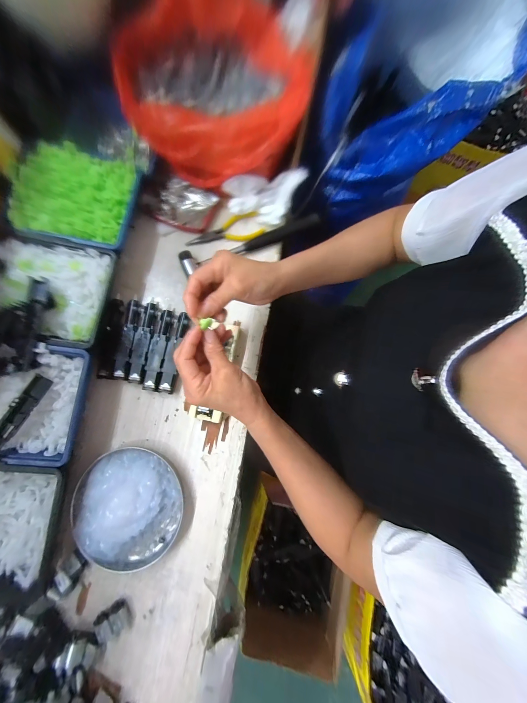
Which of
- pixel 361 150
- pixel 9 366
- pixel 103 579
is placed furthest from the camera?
pixel 361 150

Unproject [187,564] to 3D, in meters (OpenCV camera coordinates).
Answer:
(-0.103, 0.280, 0.348)

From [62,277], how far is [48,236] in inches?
2.45

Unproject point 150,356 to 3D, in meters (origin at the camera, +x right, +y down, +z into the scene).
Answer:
(-0.168, 0.004, 0.366)

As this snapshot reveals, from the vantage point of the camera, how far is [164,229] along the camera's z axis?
408mm

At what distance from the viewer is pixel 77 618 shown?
0.330m

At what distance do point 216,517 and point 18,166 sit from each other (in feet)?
1.819

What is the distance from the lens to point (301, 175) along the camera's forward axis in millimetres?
378

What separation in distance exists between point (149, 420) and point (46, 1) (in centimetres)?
58.8

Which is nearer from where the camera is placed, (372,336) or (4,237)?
(4,237)

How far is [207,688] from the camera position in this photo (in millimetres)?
335

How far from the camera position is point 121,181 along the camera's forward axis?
1.186 ft

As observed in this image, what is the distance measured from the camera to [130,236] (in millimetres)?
417

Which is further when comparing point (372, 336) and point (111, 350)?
point (372, 336)

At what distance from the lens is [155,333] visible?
371 millimetres

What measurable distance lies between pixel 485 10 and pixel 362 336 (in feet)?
1.749

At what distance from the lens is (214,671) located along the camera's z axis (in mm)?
340

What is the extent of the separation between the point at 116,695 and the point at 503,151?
1.458m

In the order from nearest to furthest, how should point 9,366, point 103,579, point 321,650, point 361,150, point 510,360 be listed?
point 510,360
point 9,366
point 103,579
point 361,150
point 321,650

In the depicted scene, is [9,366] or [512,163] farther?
[9,366]

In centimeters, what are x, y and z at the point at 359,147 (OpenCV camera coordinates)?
(15.7, -34.0, 41.8)

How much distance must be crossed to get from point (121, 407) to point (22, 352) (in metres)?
0.141

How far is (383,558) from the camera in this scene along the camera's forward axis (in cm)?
21.1
